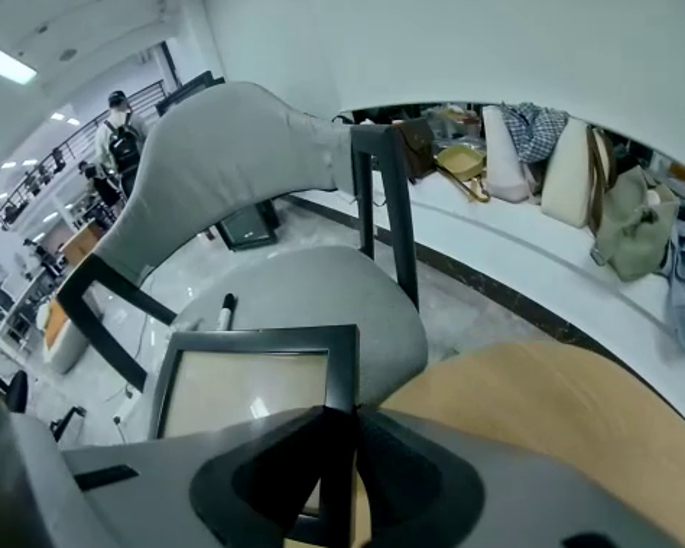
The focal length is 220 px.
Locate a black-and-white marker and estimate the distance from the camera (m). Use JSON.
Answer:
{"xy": [227, 308], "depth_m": 0.324}

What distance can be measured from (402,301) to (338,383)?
185 millimetres

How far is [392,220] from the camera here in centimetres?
26.2

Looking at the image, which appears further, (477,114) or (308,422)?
(477,114)

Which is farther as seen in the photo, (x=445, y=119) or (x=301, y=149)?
(x=445, y=119)

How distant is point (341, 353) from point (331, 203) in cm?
129.6

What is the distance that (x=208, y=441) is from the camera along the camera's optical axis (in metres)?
0.057

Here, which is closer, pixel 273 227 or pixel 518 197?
pixel 518 197

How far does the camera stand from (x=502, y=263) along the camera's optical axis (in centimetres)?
63.1

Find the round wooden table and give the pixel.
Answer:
(577, 408)

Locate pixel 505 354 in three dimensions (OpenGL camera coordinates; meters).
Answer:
(0.161, -0.076, -0.178)

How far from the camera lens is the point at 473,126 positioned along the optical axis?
894 millimetres

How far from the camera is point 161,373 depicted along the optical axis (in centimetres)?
13.1

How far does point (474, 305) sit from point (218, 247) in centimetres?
170.8

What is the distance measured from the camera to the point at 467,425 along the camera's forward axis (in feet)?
0.465

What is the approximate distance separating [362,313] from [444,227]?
64.3 cm

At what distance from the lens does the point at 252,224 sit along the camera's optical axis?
134.4cm

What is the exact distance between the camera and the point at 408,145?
0.655 metres

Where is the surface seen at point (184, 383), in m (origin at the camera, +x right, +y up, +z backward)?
(-0.115, -0.077, -0.126)
